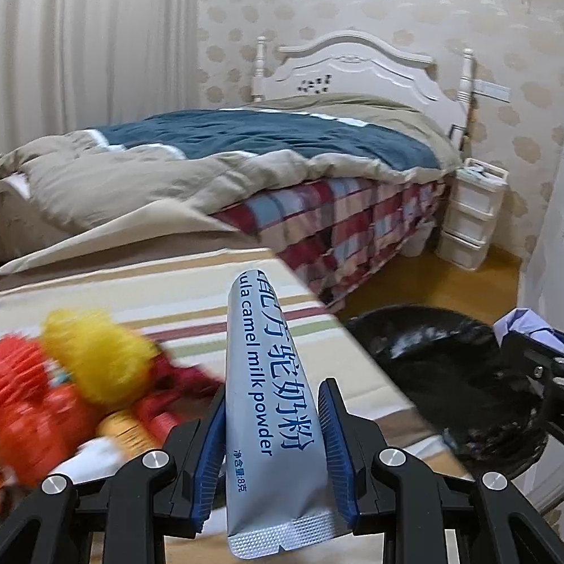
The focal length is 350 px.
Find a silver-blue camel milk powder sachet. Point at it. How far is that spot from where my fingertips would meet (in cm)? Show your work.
Where the fingertips would meet: pixel (272, 398), depth ≈ 13.1 cm
Silver-blue camel milk powder sachet: pixel (278, 495), depth ≈ 8.7 cm
Ahead = object depth - fingertip depth = 8.7 - 13.1 = -4.4 cm
Right of the fingertips ≈ 0.2 cm
Down from the fingertips ≈ 1.8 cm
Distance = √(ahead² + right² + down²) = √((-4.4)² + 0.2² + 1.8²) = 4.8 cm
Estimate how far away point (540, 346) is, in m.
0.130
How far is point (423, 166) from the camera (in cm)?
114.3
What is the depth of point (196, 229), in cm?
38.1
